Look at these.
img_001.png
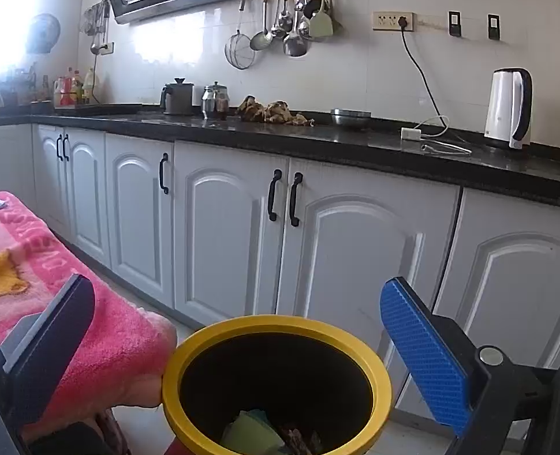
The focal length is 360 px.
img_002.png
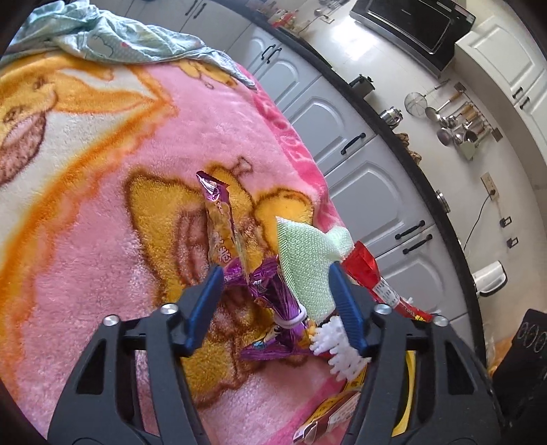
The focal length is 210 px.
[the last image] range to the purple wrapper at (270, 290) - 10.9 cm
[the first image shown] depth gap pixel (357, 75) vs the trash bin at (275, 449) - 75.9 cm
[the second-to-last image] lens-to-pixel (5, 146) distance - 144.2 cm
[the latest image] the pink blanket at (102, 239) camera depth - 9.2 cm
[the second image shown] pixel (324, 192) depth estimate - 29.5 cm
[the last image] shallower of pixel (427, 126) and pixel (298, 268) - pixel (298, 268)
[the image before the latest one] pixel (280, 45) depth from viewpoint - 131.7 cm
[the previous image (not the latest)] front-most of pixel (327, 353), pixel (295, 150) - pixel (327, 353)
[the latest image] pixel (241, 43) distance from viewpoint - 108.7 cm
